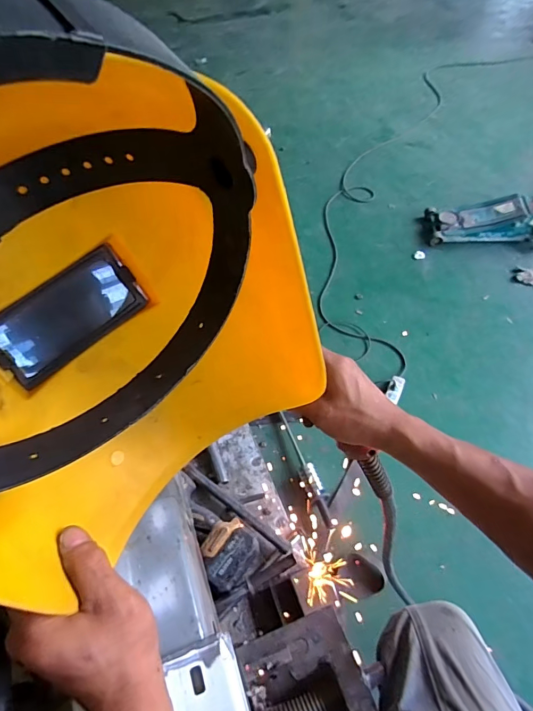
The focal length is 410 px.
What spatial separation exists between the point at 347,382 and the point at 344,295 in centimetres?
166.2

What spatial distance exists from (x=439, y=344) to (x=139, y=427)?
162.0 cm

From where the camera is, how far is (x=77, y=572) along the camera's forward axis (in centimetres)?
25.1

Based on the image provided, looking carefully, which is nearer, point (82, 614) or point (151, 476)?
point (82, 614)

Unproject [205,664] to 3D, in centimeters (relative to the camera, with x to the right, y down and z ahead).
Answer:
(-5.3, 26.8, 34.3)

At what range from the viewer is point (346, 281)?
80.25 inches

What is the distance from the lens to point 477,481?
0.33 m

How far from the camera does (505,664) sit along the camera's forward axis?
1.14m

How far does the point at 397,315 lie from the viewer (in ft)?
6.19

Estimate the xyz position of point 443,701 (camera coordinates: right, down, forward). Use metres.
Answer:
(0.188, 0.367, 0.420)

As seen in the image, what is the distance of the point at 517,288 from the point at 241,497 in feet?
5.82

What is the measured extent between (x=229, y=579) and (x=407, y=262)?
183.6cm

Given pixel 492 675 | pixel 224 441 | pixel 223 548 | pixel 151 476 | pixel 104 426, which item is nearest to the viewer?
pixel 104 426

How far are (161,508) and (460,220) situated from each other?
2354 millimetres

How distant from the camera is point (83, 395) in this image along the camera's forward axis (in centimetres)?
30.6

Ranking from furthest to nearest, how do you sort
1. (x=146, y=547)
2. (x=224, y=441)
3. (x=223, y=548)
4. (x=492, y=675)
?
(x=224, y=441), (x=223, y=548), (x=492, y=675), (x=146, y=547)

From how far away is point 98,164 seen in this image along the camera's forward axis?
21.9 cm

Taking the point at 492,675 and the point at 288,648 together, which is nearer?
the point at 492,675

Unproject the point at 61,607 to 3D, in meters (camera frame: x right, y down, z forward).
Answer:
(-0.121, 0.149, 0.236)

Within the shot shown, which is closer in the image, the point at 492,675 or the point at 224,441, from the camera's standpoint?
the point at 492,675

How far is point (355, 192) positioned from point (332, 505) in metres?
1.96

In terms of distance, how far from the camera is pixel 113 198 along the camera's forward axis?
266mm

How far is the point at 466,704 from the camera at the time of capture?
1.365 feet
